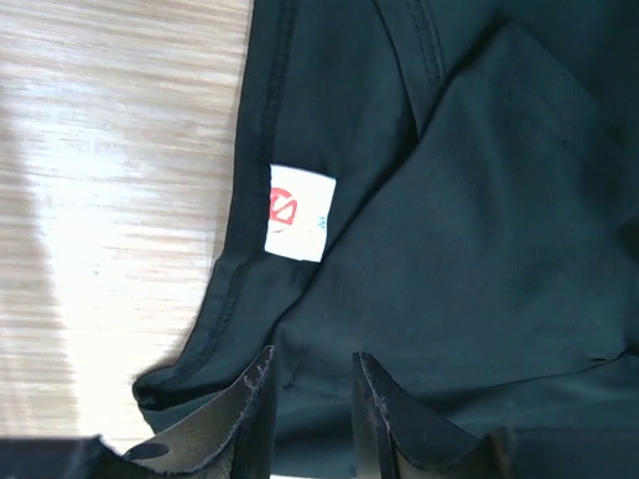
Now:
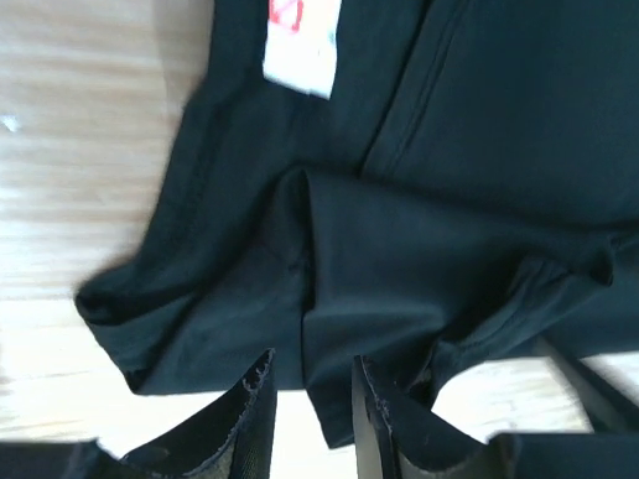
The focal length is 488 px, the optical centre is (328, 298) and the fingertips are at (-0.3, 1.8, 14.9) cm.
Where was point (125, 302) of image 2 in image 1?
[168, 393]
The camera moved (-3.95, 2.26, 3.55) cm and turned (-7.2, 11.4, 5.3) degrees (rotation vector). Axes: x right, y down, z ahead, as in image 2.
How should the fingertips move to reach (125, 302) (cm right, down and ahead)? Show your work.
In image 1: (168, 393)
Lens distortion: small
With the camera's turn undone = (168, 393) rotated by (7.2, -11.4, -5.3) degrees = (63, 356)
Shift in x = 63 - 125 = -62 px
Pixels from centre = 63 - 328 = -265 px
Depth = (focal length · move right - pixels from centre · move ahead) / shift = (488 · (-3.95) - (-265) · 3.55) / (-62) = (-1927.6 - (-940.75)) / (-62) = -986.85 / (-62) = 15.9 cm
Right of the camera = (x - centre x) · depth / focal length = (125 - 328) · 15.9 / 488 = -6.6 cm
Down from the camera = (y - centre y) · depth / focal length = (302 - 298) · 15.9 / 488 = 0.1 cm
Offset = (right, down, depth) - fingertips = (-6.6, 0.1, 15.9) - (-0.3, 1.8, 14.9) = (-6.3, -1.7, 1.0) cm
Is that point where the fingertips would close? no
